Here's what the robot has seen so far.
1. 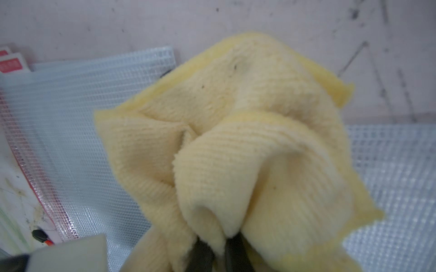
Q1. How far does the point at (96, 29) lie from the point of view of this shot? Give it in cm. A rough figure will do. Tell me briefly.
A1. Estimated at 9 centimetres.

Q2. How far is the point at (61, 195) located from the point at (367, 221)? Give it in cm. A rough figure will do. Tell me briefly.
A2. About 25 centimetres.

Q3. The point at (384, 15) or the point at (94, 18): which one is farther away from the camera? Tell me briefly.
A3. It's the point at (94, 18).

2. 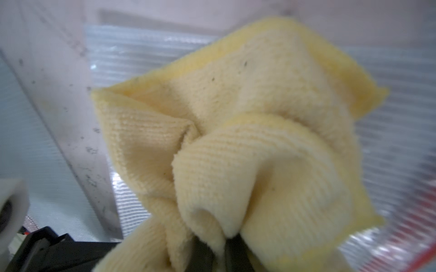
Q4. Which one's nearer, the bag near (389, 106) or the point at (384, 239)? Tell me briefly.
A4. The bag near (389, 106) is closest.

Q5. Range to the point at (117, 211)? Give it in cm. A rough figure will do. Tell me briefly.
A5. Approximately 15 centimetres.

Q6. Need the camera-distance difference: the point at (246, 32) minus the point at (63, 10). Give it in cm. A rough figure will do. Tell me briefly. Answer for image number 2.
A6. -3 centimetres.

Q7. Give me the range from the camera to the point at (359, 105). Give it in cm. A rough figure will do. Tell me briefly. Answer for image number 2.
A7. Around 6 centimetres.

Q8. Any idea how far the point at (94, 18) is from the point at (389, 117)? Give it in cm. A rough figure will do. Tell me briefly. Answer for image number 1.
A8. Just about 16 centimetres.

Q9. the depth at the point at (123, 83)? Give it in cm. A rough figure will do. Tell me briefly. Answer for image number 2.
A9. The depth is 7 centimetres.

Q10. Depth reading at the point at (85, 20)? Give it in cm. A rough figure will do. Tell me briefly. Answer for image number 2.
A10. About 8 centimetres from the camera.

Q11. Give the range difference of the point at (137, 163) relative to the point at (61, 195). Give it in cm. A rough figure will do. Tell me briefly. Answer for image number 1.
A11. Close to -9 centimetres.

